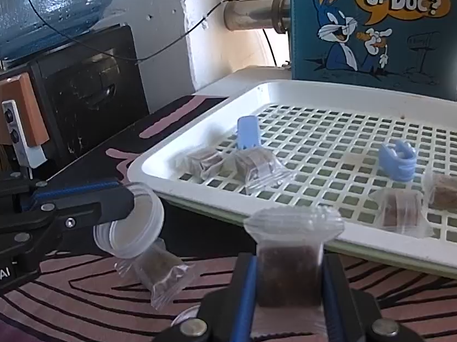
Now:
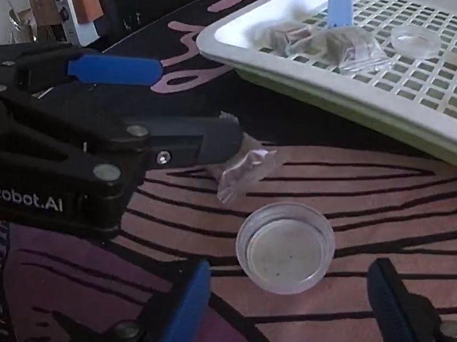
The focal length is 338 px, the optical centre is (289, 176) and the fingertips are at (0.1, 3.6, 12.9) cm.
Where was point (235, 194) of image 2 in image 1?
[165, 302]
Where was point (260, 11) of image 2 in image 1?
[181, 140]
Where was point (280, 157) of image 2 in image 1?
[198, 269]
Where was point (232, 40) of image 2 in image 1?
[156, 170]
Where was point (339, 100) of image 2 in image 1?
[243, 219]
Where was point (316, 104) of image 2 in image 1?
[228, 221]
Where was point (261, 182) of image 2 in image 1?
[184, 291]
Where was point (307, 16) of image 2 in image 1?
[222, 138]
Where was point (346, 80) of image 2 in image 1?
[250, 199]
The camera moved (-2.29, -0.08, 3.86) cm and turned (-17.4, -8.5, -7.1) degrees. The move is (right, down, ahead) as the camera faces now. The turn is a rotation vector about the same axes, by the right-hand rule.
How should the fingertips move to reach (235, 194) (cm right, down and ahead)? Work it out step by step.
In image 1: (165, 302)
Lens distortion: too large to triangulate
Estimated depth ≈ 15.9 cm
Right of the camera = (x - centre x) × depth / focal length = (235 - 289) × 15.9 / 338 = -2.5 cm
Down from the camera = (y - centre y) × depth / focal length = (194 - 176) × 15.9 / 338 = 0.8 cm
From the fingertips = (right, down, depth) - fingertips = (-2.5, 0.8, 15.9) - (0.1, 3.6, 12.9) = (-2.6, -2.8, 3.0) cm
If I closed now, would that point be between the fingertips? no
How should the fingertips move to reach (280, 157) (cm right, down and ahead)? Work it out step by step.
In image 1: (198, 269)
Lens distortion: too large to triangulate
Estimated depth ≈ 17.8 cm
Right of the camera = (x - centre x) × depth / focal length = (280 - 289) × 17.8 / 338 = -0.5 cm
Down from the camera = (y - centre y) × depth / focal length = (157 - 176) × 17.8 / 338 = -1.0 cm
From the fingertips = (right, down, depth) - fingertips = (-0.5, -1.0, 17.8) - (0.1, 3.6, 12.9) = (-0.6, -4.6, 4.9) cm
If I closed now, would that point be between the fingertips? no
